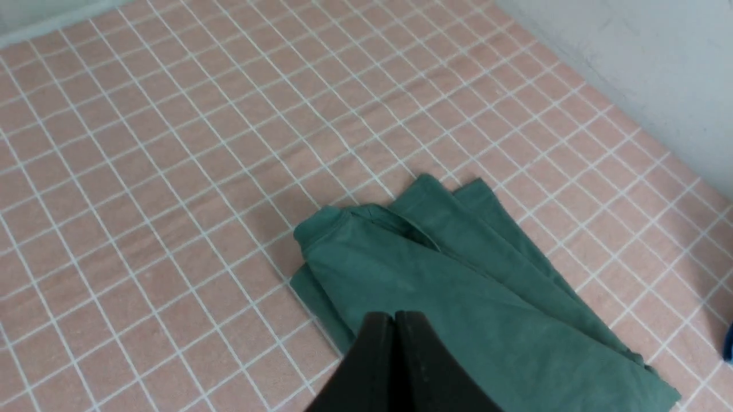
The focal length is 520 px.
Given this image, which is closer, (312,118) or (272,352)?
(272,352)

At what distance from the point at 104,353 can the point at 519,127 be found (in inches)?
21.25

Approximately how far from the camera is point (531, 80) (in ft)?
2.392

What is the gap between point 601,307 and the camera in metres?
0.561

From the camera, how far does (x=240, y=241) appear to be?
55.8 cm

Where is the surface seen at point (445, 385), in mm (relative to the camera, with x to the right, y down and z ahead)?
(11, 27, 83)

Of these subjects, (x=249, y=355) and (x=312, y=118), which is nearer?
(x=249, y=355)

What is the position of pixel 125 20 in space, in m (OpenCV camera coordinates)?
(-0.342, -0.265, 0.708)

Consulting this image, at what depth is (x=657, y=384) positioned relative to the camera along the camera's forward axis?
0.480 meters

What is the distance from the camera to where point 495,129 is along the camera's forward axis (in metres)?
0.677

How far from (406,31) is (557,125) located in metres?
0.253

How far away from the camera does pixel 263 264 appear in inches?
21.56

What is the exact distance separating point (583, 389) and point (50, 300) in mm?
511

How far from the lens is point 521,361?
0.485 m

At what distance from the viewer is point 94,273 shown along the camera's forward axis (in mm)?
524

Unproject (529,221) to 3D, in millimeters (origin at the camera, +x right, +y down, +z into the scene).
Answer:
(179, 7, 609)

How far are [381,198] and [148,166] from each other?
0.269 meters

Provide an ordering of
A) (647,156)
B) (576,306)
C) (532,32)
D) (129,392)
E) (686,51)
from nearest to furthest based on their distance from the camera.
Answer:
(129,392) < (576,306) < (686,51) < (647,156) < (532,32)

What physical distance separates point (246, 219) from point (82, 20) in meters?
0.388

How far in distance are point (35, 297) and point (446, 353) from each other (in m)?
0.539

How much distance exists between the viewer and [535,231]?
0.603 meters

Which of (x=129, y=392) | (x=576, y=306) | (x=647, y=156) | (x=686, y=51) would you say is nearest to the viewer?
(x=129, y=392)

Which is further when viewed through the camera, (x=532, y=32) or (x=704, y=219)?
(x=532, y=32)
